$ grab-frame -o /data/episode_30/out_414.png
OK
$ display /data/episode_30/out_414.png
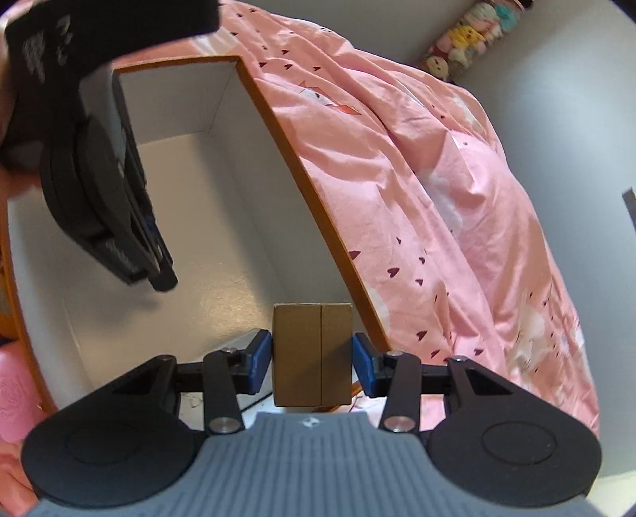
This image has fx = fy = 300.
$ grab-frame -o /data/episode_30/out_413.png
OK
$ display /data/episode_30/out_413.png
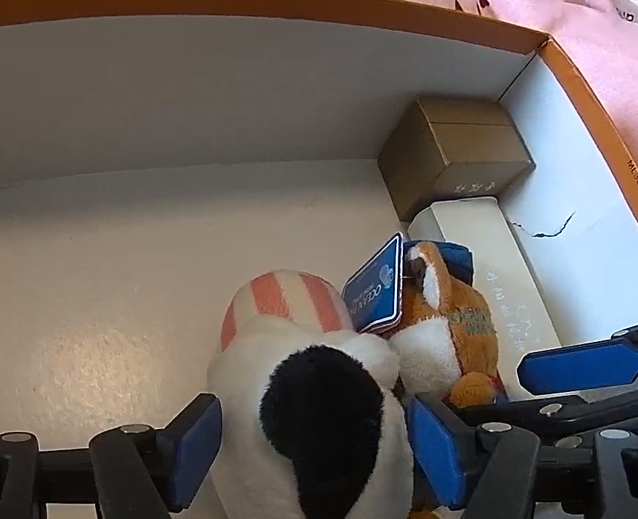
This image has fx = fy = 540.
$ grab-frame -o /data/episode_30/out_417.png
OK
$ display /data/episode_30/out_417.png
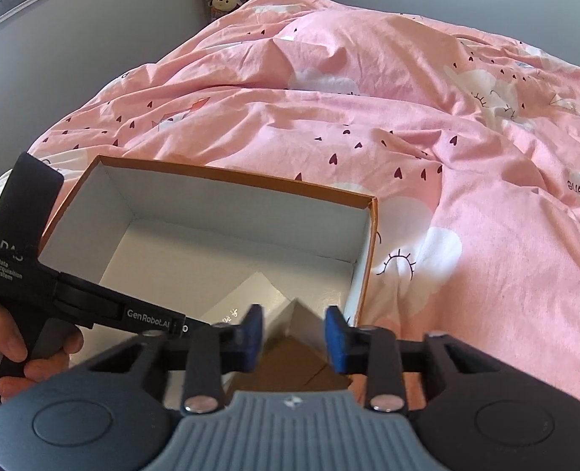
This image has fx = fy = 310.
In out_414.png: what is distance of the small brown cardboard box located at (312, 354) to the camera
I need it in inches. 5.1 inches
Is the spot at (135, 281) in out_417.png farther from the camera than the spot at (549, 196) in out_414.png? no
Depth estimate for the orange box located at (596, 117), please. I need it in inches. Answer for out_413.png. 9.4 inches
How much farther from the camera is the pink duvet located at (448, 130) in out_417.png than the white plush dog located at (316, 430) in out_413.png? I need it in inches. 10.2 inches
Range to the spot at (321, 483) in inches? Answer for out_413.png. 4.8 inches
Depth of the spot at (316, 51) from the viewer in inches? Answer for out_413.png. 9.1 inches
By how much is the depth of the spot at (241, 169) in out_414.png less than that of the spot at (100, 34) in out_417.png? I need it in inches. 32.9 inches
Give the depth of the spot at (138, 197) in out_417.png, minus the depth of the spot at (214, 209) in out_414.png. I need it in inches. 2.1 inches
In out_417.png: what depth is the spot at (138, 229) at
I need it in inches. 14.8 inches
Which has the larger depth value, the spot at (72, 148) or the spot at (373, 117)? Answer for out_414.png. the spot at (373, 117)
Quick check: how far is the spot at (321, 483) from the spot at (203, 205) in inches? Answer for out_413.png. 7.0 inches
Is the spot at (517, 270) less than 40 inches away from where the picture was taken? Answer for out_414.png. yes
